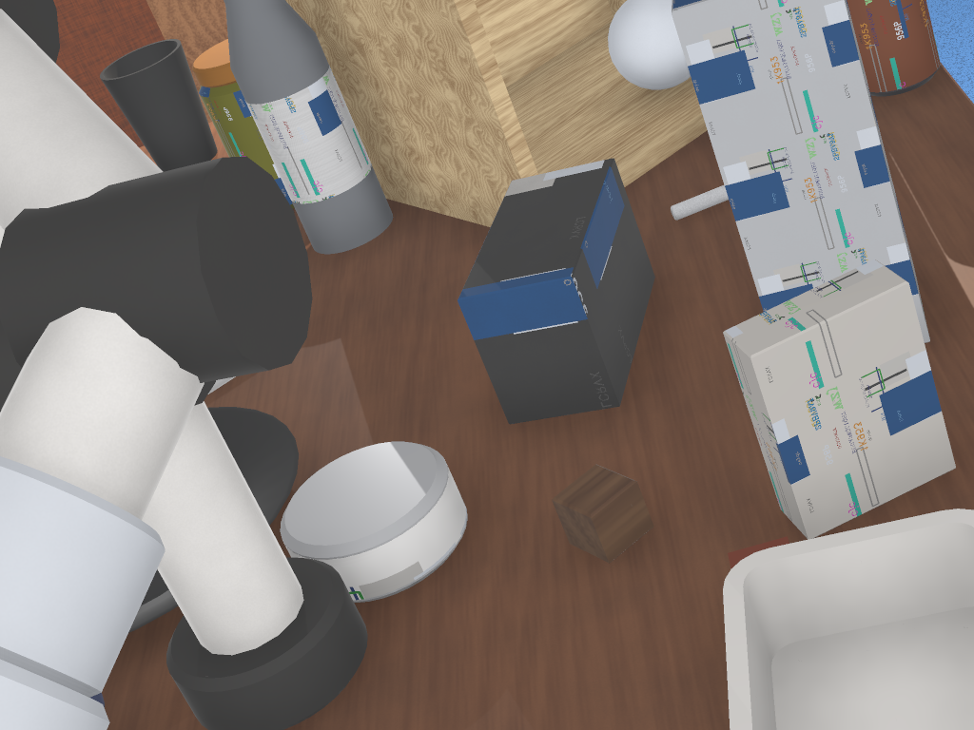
I'm wondering how far the ball located at (647, 45) is from the box located at (559, 293). In cm, please. Use a full sentence.
The ball located at (647, 45) lies at a distance from the box located at (559, 293) of about 34.0 centimeters.
Less than 200 centimeters between the lens and the spot at (604, 191)?
yes
how far away is the can located at (378, 518) from the spot at (181, 419)
In cm, please. Use a full sentence.
Going straight from the spot at (181, 419) to the can located at (378, 518) covers 27.1 centimeters.
